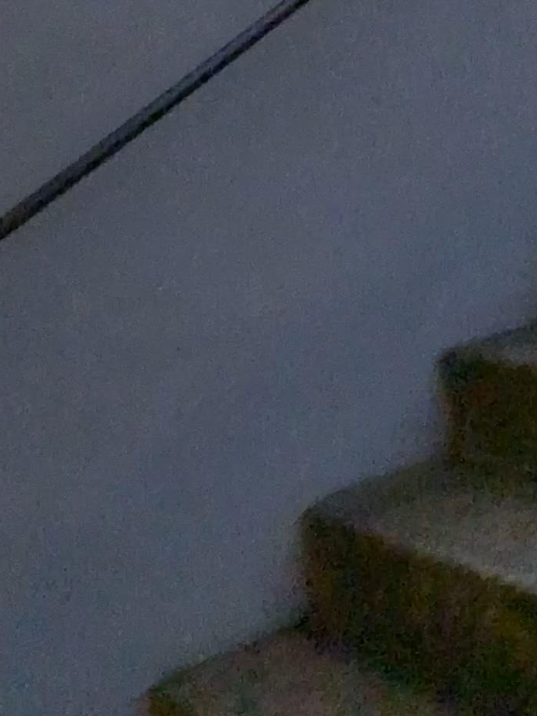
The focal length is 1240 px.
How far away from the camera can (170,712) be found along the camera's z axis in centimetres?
172

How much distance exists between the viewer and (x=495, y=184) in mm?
2205

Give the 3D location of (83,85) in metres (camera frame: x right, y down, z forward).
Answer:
(-0.25, -0.37, 1.66)

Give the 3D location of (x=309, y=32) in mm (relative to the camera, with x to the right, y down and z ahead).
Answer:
(66, -511, 1914)

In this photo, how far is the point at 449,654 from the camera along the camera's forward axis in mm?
1673

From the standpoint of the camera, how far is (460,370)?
6.77 ft

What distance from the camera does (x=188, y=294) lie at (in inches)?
71.3

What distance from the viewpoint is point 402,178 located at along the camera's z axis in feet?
6.76

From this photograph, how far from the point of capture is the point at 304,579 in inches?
74.9

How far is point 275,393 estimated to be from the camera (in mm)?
1928

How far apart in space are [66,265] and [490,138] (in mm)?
887

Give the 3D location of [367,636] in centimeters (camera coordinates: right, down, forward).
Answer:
(14, 39, 180)

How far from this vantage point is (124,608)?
179cm
